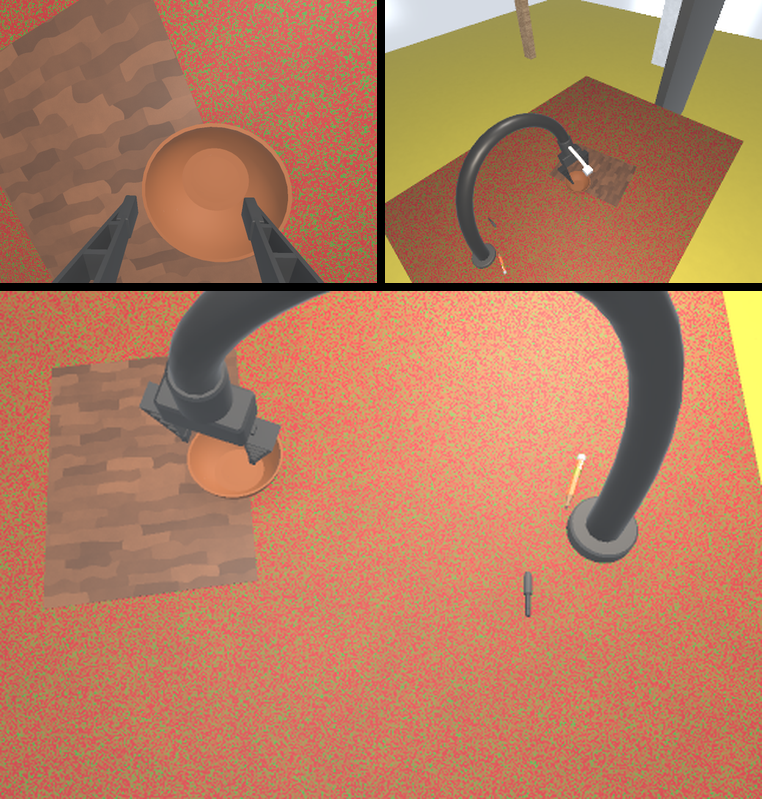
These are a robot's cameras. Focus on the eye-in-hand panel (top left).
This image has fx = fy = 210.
From where this photo was taken, how far away is the surface at column 11, row 194 (meters)? Roughly is fine. Answer in JSON. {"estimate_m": 0.27}
Looking at this photo, is the surface at column 365, row 150 farther from the camera than the surface at column 65, row 121? Answer in JSON. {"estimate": false}
Can you tell how far the bowl at column 213, row 190 is from the camera (meters)? Roughly is fine. Answer in JSON. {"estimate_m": 0.22}
Am I right that the surface at column 36, row 277 is closer to the camera than the surface at column 329, row 34, or not? Answer in JSON. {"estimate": false}
What's the 3D distance the surface at column 36, row 277 to the bowl at column 213, row 190 (meters)? Roughly is fine. Answer in JSON. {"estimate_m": 0.28}
Camera-to-surface at column 145, row 58 range (meters)? Roughly is fine. Answer in JSON. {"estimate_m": 0.21}
Camera distance of the surface at column 35, row 73 (meters)? Roughly is fine. Answer in JSON. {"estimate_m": 0.23}
